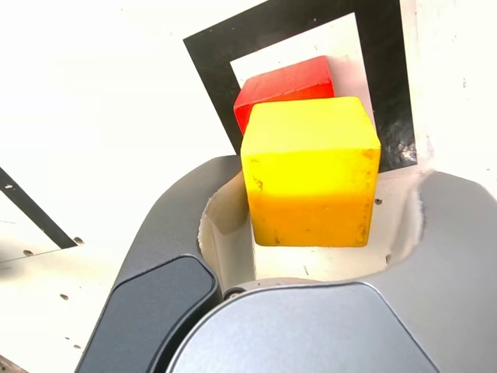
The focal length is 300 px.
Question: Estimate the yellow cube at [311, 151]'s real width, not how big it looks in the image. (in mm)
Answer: Approximately 38 millimeters.

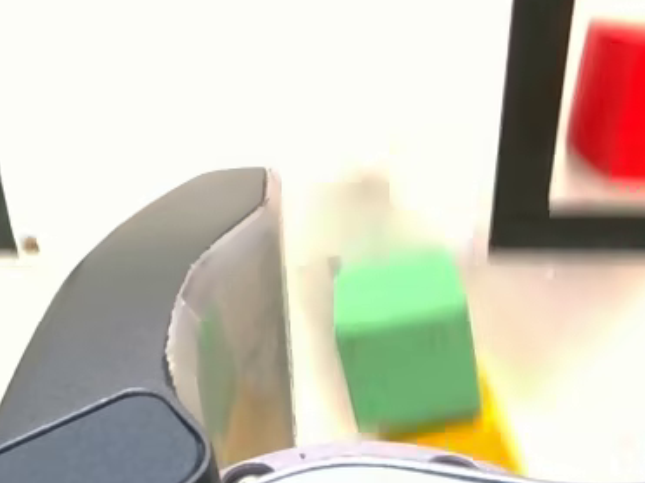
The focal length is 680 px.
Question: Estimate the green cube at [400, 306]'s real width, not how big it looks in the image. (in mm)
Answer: Approximately 40 millimeters.

